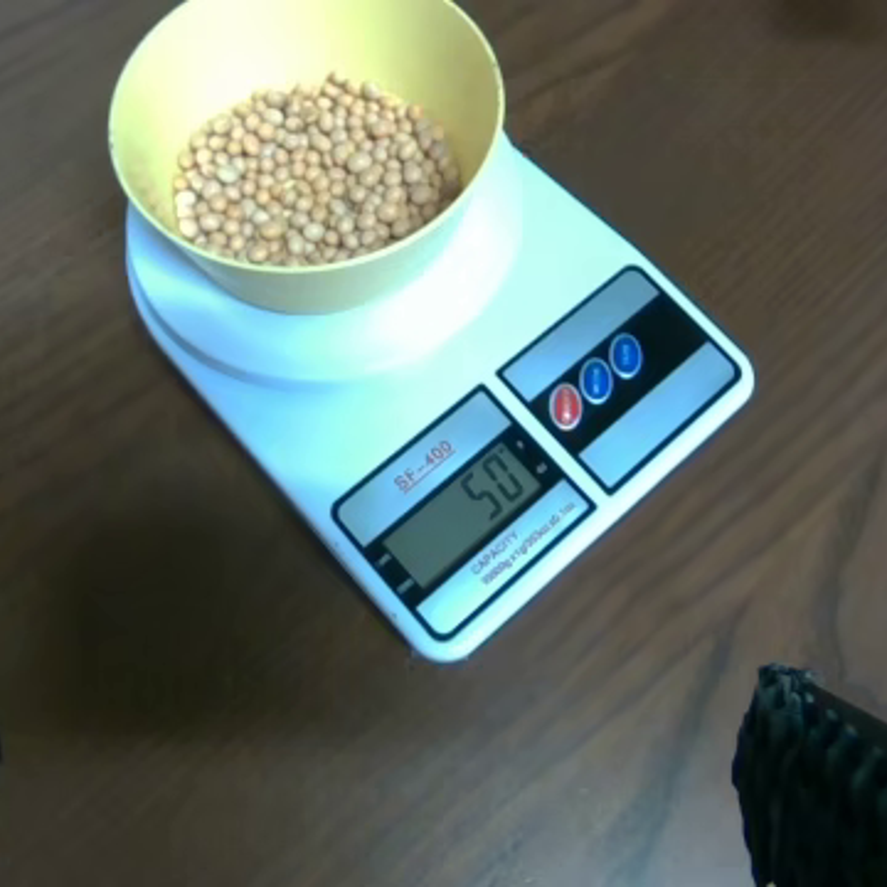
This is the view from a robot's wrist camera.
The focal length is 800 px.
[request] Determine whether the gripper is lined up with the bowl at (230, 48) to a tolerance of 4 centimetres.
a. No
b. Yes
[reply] a. No
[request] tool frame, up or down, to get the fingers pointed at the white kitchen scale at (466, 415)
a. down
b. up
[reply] a. down
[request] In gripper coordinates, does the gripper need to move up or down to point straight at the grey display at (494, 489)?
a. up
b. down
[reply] b. down
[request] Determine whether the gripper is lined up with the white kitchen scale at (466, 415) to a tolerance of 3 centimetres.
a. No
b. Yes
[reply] a. No
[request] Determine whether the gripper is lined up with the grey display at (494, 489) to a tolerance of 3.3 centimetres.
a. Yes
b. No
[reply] b. No
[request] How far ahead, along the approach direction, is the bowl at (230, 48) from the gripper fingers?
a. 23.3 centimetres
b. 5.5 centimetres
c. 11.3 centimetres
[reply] a. 23.3 centimetres
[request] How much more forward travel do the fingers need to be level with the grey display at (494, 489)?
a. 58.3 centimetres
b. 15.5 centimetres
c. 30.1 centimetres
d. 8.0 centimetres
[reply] b. 15.5 centimetres
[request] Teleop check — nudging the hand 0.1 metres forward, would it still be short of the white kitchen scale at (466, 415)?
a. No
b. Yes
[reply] b. Yes
